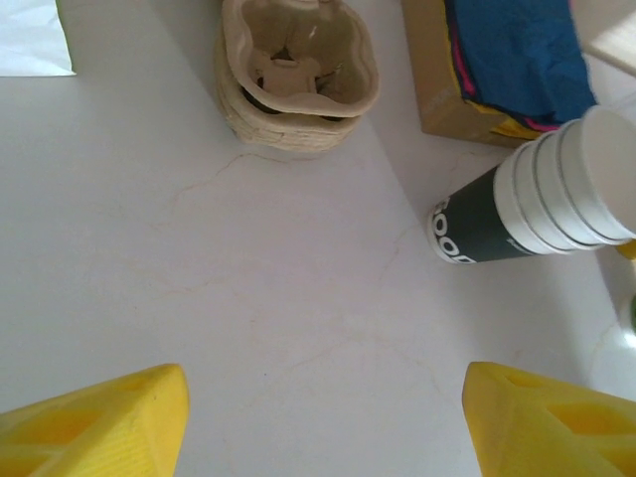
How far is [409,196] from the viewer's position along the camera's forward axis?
37.2 cm

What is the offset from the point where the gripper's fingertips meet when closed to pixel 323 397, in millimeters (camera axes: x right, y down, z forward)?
(2, 84, 197)

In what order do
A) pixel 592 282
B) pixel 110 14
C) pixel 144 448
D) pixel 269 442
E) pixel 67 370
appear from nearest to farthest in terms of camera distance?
pixel 144 448 → pixel 67 370 → pixel 269 442 → pixel 110 14 → pixel 592 282

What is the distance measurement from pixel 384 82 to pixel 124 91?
241 millimetres

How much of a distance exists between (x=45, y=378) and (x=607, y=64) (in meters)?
0.83

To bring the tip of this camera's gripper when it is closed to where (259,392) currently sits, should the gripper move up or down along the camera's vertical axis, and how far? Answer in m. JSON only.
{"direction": "down", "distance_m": 0.073}

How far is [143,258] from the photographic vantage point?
0.860 ft

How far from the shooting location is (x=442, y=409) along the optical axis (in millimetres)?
330

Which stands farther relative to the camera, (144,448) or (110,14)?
(110,14)

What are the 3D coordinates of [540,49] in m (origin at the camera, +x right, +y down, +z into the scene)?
(0.232, -0.198, 0.405)

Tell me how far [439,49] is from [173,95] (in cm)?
24.7

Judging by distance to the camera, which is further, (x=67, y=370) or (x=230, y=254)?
(x=230, y=254)

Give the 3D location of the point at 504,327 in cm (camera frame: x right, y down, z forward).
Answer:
(18.2, 8.8, 38.2)

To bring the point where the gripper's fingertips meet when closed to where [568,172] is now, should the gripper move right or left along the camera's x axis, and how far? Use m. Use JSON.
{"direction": "right", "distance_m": 0.150}

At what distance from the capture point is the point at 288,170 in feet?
1.06

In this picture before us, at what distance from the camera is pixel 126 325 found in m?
0.25

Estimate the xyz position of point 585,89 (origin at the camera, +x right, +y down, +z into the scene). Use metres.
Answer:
(0.293, -0.162, 0.423)

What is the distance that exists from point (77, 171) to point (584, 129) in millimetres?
324

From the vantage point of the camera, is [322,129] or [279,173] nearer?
[322,129]

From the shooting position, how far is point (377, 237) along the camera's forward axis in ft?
1.13

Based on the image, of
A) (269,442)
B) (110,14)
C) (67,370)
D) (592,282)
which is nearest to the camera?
(67,370)

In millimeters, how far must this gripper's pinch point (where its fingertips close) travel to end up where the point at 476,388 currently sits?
34

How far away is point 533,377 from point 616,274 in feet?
1.70

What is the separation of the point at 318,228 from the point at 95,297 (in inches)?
6.57

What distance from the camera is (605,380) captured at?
0.42m

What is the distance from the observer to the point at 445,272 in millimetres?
367

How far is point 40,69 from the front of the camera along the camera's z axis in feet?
0.83
